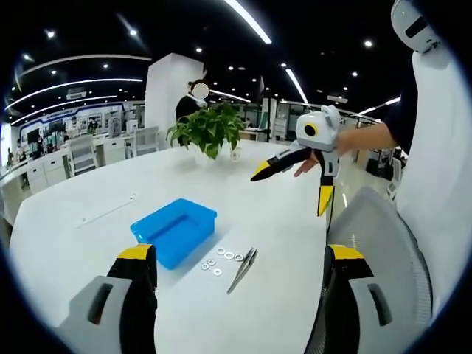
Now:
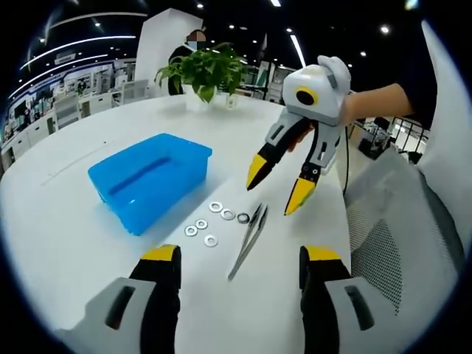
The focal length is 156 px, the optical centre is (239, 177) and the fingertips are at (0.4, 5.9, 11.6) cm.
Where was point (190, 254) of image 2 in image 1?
[203, 280]
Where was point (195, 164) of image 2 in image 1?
[206, 224]
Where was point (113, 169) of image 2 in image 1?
[148, 225]
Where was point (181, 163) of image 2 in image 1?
[196, 222]
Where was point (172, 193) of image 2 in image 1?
[191, 244]
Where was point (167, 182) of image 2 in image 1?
[189, 238]
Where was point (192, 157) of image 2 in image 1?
[203, 218]
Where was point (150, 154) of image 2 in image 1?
[173, 214]
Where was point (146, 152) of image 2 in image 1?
[170, 212]
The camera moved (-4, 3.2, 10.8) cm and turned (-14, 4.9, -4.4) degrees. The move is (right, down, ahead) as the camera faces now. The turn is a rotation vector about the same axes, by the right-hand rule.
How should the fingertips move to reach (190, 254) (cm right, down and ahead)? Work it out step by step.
In image 1: (203, 280)
Lens distortion: too large to triangulate
Estimated depth ≈ 14.6 cm
Right of the camera ≈ -5.2 cm
Down from the camera ≈ 8.1 cm
From the fingertips = (right, down, depth) - fingertips = (-5.2, 8.1, 14.6) - (0.4, 5.9, 11.6) = (-5.6, 2.2, 3.0) cm
Is that point where the fingertips would close? no
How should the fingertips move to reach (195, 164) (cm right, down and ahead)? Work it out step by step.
In image 1: (206, 224)
Lens distortion: too large to triangulate
Estimated depth ≈ 21.2 cm
Right of the camera = (x - centre x) × depth / focal length = (195 - 239) × 21.2 / 156 = -6.0 cm
Down from the camera = (y - centre y) × depth / focal length = (164 - 177) × 21.2 / 156 = -1.8 cm
From the fingertips = (right, down, depth) - fingertips = (-6.0, -1.8, 21.2) - (0.4, 5.9, 11.6) = (-6.4, -7.7, 9.6) cm
Is that point where the fingertips would close? no
